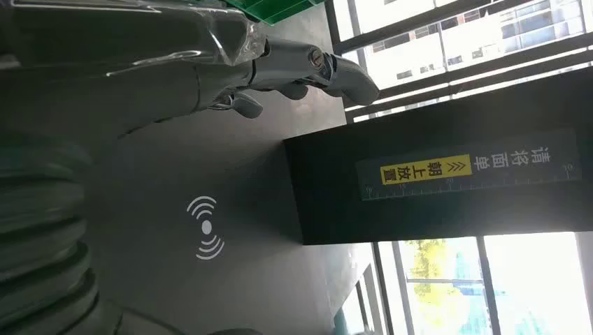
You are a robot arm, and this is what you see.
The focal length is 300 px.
pixel (358, 142) depth from viewpoint ... 36.6cm
the yellow label seen at (420, 171) depth from viewpoint ... 33.7cm
pixel (410, 172) depth from viewpoint ... 34.2cm
